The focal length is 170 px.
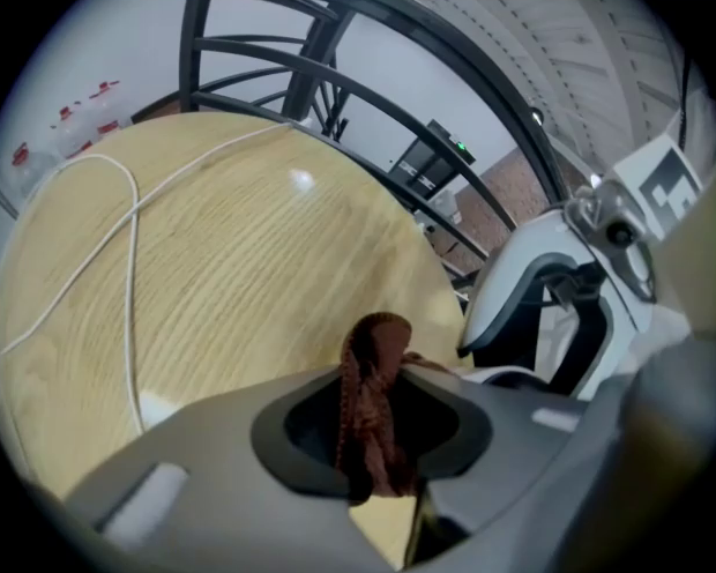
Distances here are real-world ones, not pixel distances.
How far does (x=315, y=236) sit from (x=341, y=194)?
0.202ft

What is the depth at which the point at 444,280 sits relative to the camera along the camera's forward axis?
199 mm

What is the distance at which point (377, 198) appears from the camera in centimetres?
18.7

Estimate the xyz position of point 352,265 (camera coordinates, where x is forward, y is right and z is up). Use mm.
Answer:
(142, -4, 18)

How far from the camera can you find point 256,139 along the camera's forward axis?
133mm

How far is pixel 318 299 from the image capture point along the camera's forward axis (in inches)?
4.71

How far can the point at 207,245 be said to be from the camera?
0.303ft

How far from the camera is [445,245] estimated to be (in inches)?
127.04

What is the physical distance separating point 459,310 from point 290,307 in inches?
7.50

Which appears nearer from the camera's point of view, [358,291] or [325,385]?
[325,385]

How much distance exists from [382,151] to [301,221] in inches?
157.05

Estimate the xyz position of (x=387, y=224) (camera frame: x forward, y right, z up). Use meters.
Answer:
(0.179, 0.032, 0.067)

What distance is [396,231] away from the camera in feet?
0.60

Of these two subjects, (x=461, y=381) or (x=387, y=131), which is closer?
(x=461, y=381)

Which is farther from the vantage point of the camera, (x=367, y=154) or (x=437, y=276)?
(x=367, y=154)

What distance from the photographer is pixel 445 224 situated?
1.802 ft

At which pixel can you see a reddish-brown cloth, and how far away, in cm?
(372, 396), 7.8 cm

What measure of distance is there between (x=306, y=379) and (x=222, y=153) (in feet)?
0.65
